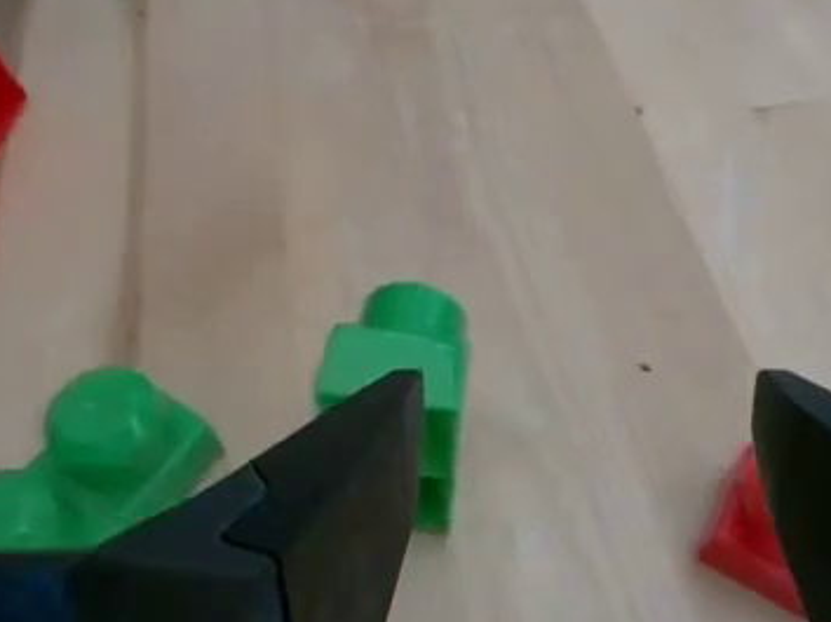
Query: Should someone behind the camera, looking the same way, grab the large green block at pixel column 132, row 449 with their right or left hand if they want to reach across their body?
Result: Right
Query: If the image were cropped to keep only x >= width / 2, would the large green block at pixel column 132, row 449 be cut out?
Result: Yes
